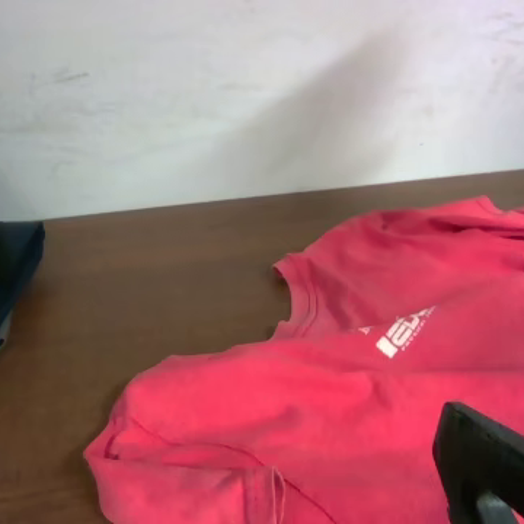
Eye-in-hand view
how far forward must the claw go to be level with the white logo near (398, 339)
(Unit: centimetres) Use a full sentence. Measured along the approach axis, the fingertips are short of the white logo near (398, 339) by 23.8 cm.
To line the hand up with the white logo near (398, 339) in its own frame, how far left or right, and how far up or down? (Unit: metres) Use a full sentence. In the tool frame, pointing the fingers straight at the white logo near (398, 339) calls for a shift of 0.149 m to the right and 0.146 m down.
